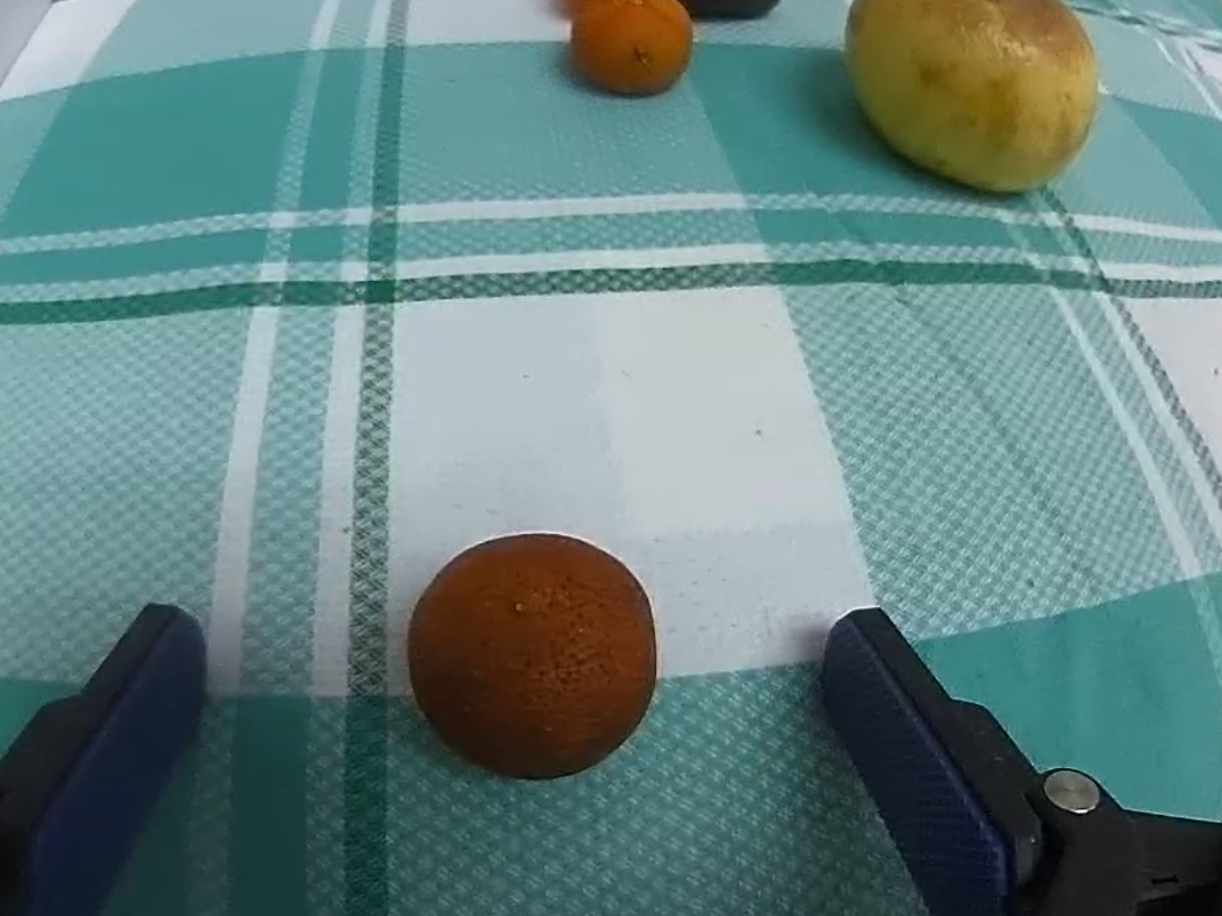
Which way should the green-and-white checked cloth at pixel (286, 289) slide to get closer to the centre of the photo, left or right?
right

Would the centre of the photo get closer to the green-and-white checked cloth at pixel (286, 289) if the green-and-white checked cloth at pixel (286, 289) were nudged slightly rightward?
yes

